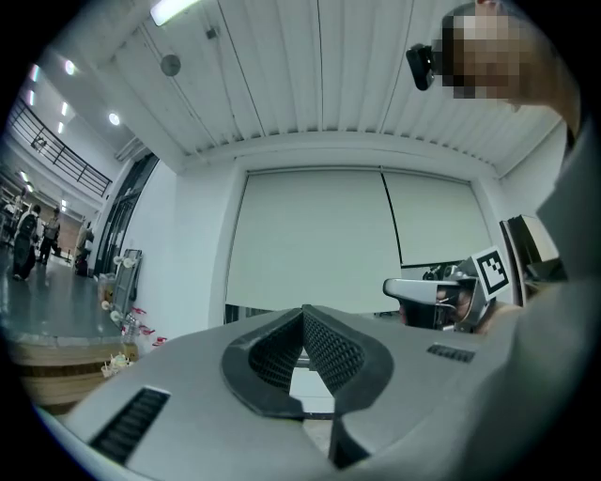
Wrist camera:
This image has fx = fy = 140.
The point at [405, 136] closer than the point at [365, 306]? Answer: No.
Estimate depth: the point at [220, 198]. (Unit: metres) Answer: ~1.38 m.
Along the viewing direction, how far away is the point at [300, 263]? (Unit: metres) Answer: ~1.26 m.
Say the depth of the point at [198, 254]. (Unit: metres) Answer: ~1.20 m.
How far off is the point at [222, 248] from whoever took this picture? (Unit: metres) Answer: ~1.26 m.
